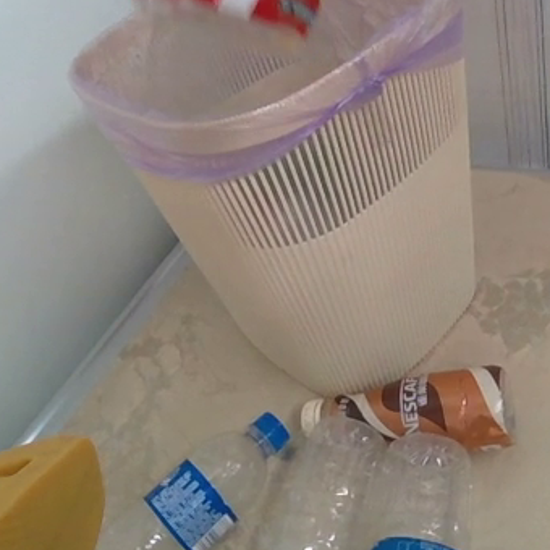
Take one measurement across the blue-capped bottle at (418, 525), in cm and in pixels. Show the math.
Actual span ≈ 6.3 cm
Edge pixels: (371, 525), (468, 525)
Apparent span = 468 - 371 = 97 px
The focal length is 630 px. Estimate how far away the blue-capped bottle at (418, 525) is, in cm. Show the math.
Depth = focal length × actual span / apparent span = 630 × 6.3 / 97 = 40.9 cm
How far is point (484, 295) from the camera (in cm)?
59.3
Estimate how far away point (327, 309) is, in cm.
45.7
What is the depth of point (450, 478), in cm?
42.0
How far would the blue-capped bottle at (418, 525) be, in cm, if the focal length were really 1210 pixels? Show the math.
Depth = focal length × actual span / apparent span = 1210 × 6.3 / 97 = 78.6 cm
